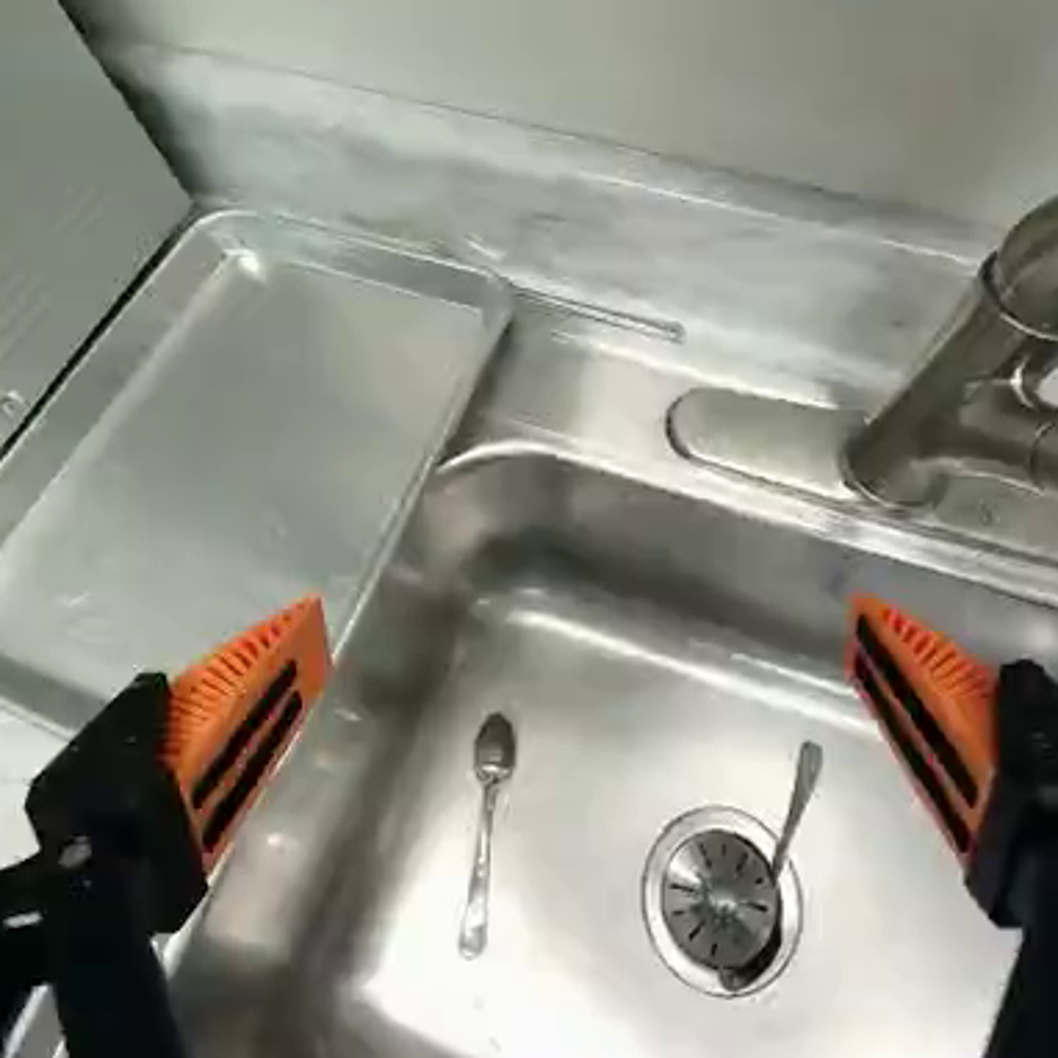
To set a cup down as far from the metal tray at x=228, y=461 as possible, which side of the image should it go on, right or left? right
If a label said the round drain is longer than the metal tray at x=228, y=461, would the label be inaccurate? yes
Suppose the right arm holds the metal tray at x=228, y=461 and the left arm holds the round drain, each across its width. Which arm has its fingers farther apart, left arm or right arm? right arm
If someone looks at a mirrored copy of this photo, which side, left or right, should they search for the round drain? left
